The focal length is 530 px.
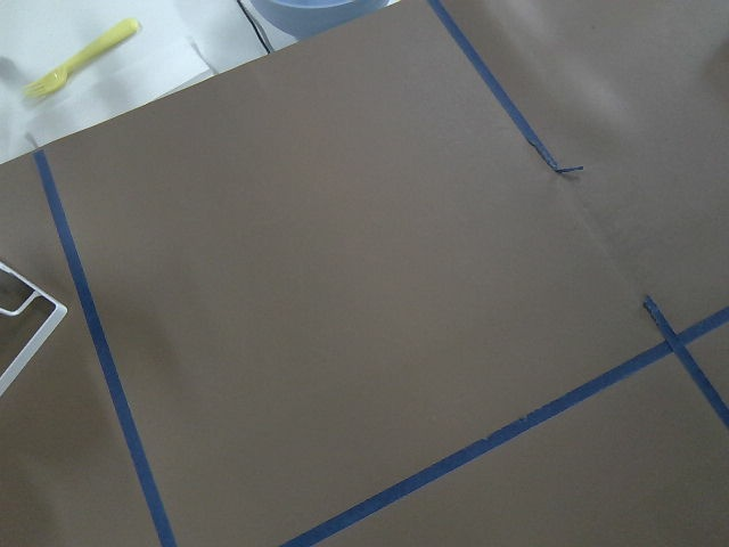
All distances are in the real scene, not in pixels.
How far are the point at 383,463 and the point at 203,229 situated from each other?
0.782 feet

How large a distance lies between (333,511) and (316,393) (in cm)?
8.3

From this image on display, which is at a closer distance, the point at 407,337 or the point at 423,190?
the point at 407,337

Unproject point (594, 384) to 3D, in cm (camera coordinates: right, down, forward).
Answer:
(17.2, 8.1, 39.8)

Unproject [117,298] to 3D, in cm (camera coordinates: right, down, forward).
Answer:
(-20.0, 1.7, 42.9)

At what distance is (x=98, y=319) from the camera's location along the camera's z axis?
1.390ft

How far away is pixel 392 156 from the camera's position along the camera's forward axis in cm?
46.4

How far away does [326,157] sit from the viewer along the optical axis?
1.528 ft

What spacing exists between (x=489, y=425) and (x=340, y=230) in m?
0.19

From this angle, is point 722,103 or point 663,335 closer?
point 663,335

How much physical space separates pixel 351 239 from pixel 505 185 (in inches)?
5.50

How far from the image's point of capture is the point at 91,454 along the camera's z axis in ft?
1.28

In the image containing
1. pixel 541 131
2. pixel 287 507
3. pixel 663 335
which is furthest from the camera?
pixel 541 131

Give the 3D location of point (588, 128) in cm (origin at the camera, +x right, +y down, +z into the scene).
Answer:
(19.7, -13.1, 46.9)

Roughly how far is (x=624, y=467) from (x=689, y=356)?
0.331ft

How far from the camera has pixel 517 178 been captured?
455mm

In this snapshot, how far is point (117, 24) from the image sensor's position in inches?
25.17

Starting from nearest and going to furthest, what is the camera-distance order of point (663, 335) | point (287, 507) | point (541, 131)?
point (287, 507) < point (663, 335) < point (541, 131)

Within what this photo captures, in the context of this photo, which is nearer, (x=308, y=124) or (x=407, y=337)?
(x=407, y=337)

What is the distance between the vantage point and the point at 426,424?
391 millimetres

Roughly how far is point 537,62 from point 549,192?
13.5 centimetres

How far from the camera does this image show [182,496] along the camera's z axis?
37.9 cm

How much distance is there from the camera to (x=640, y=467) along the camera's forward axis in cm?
37.7
